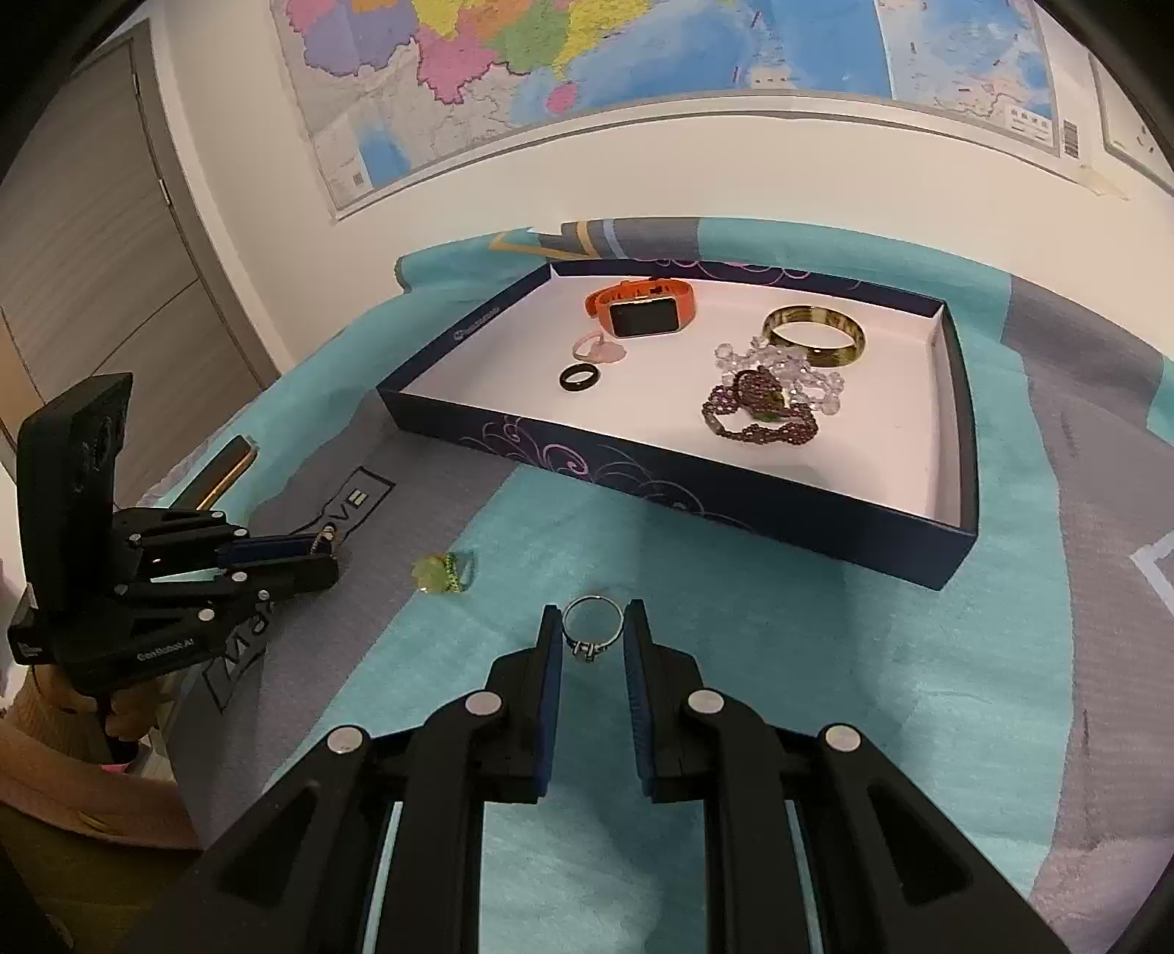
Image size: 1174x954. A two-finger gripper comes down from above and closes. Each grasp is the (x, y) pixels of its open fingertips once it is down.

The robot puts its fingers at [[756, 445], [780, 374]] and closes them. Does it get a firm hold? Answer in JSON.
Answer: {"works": true}

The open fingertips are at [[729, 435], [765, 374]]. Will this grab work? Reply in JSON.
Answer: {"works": true}

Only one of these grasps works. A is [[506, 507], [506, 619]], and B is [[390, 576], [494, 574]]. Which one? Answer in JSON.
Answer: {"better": "B", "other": "misses"}

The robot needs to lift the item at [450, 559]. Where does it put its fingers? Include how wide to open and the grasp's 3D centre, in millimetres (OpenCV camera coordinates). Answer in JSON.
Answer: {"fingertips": [[437, 633], [443, 525]], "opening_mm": 53, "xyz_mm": [-60, 26, 171]}

